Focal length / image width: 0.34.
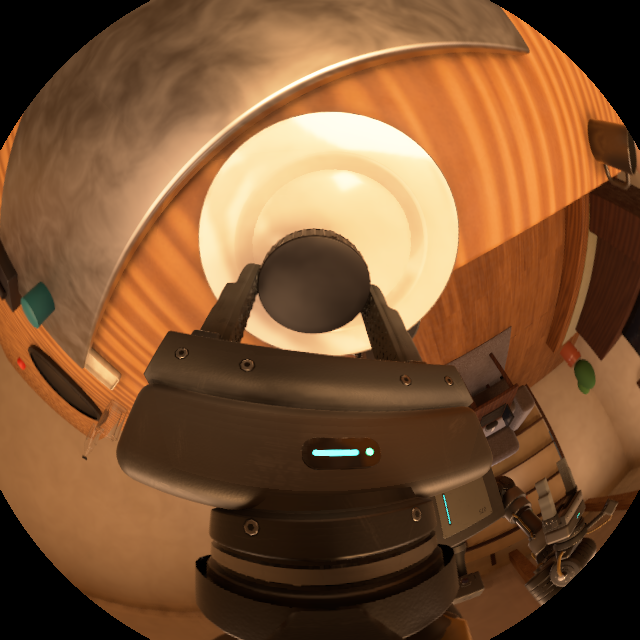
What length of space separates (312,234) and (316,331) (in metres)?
0.07

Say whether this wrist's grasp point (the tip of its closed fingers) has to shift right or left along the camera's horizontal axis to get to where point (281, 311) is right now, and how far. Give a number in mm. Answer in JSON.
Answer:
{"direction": "left", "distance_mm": 20}

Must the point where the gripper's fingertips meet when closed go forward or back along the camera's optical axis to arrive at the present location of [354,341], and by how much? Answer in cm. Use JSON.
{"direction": "forward", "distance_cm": 10.9}

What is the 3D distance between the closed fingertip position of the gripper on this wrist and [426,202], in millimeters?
132

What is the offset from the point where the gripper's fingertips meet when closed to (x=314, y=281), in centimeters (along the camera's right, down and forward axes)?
(0.2, 0.1, -2.0)

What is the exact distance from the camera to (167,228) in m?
0.17

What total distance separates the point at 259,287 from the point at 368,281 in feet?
0.22

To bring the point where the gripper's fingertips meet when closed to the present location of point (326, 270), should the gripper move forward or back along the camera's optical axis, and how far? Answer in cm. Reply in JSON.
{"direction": "back", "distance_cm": 2.4}

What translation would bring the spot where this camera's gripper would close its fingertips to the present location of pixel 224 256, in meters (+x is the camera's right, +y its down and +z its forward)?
(-0.085, -0.036, 0.036)

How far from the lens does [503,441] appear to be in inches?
80.48

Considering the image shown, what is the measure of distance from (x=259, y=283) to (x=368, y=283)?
0.07 m

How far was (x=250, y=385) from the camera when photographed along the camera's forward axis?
2.11 inches

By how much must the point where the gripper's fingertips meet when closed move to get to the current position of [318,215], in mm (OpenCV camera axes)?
(4, -69, 29)

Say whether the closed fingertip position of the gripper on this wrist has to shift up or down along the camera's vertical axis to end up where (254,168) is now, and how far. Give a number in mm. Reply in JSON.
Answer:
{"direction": "up", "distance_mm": 98}

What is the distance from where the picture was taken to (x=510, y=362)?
1.99 metres

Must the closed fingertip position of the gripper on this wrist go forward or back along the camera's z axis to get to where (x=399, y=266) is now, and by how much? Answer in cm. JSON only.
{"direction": "forward", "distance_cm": 6.3}

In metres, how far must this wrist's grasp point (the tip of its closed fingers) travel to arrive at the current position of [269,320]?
0.10

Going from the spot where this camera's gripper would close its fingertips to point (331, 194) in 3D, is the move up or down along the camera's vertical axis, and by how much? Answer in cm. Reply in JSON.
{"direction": "up", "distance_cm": 8.5}

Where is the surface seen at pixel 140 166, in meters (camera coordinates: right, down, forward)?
(-0.159, -0.136, 0.111)

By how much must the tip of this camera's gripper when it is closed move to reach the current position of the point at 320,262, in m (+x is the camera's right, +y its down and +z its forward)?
(0.006, -0.009, -0.027)
